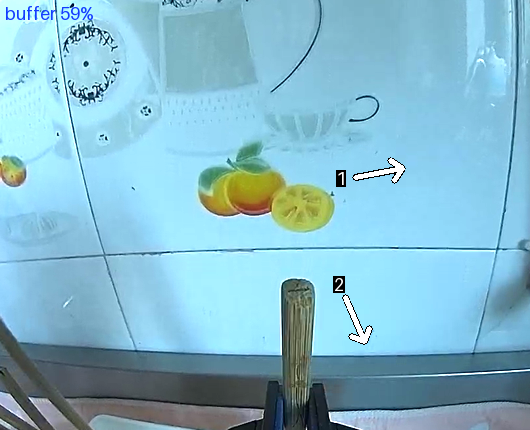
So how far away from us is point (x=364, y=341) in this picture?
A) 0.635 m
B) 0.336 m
B
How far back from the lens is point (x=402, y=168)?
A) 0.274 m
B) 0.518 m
A
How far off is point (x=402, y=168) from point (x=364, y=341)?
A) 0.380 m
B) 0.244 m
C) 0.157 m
C
